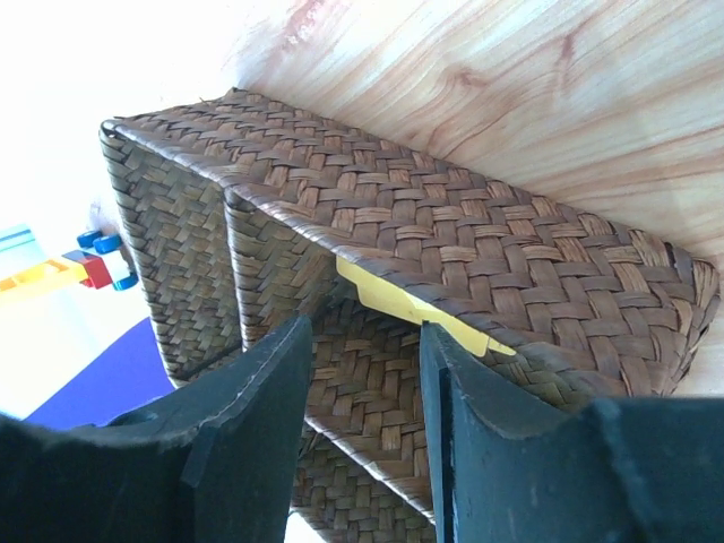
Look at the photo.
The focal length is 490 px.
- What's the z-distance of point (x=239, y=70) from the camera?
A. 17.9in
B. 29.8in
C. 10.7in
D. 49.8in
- C. 10.7in
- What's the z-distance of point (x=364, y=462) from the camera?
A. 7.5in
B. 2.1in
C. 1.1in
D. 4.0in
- A. 7.5in
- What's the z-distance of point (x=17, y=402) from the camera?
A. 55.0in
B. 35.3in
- B. 35.3in
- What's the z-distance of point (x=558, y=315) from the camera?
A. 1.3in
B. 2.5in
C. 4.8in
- C. 4.8in
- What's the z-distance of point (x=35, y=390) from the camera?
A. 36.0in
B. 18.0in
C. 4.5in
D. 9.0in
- A. 36.0in
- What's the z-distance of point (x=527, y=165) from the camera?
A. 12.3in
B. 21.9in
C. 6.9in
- C. 6.9in
